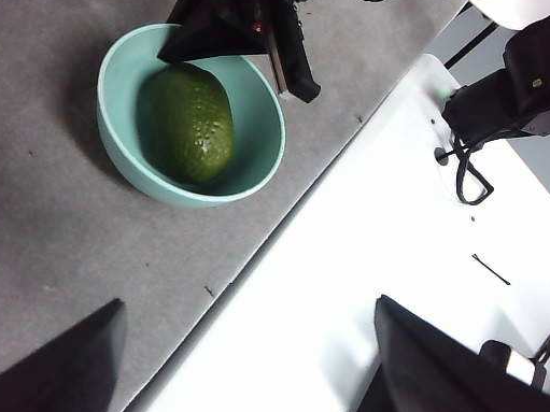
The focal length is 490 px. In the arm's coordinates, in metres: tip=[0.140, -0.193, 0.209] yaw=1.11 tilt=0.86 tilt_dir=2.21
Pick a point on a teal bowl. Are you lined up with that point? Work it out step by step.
Teal bowl: pixel (114, 138)
Going straight down, the gripper lands at: (102, 357)
Error right in the picture ≈ -0.017 m, after correcting for the viewing angle (in raw pixels, the point is right of the landing spot)
Error up in the picture ≈ 0.110 m
Picture right, in the arm's axes = (cos(yaw), sin(yaw)) = (cos(1.11), sin(1.11)) = (0.445, 0.896)
Picture up, in the arm's axes = (-sin(yaw), cos(yaw)) = (-0.896, 0.445)
Move = error right × picture right + error up × picture up = -0.017 × (0.445, 0.896) + 0.110 × (-0.896, 0.445) = (-0.106, 0.034) m
Goal = tip + move = (0.140, -0.193) + (-0.106, 0.034) = (0.034, -0.159) m
Distance to move = √((-0.106)² + 0.034²) = 0.111 m
Lined up (within 0.02 m)? 0.111 ≥ 0.02, so no
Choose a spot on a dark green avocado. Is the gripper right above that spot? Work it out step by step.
Dark green avocado: pixel (188, 123)
Going straight down, the gripper lands at: (102, 357)
Error right in the picture ≈ 0.025 m
Error up in the picture ≈ 0.131 m
Picture right, in the arm's axes = (cos(yaw), sin(yaw)) = (cos(1.11), sin(1.11)) = (0.445, 0.896)
Picture up, in the arm's axes = (-sin(yaw), cos(yaw)) = (-0.896, 0.445)
Move = error right × picture right + error up × picture up = 0.025 × (0.445, 0.896) + 0.131 × (-0.896, 0.445) = (-0.106, 0.081) m
Goal = tip + move = (0.140, -0.193) + (-0.106, 0.081) = (0.034, -0.112) m
Distance to move = √((-0.106)² + 0.081²) = 0.133 m
Lined up (within 0.02 m)? 0.133 ≥ 0.02, so no
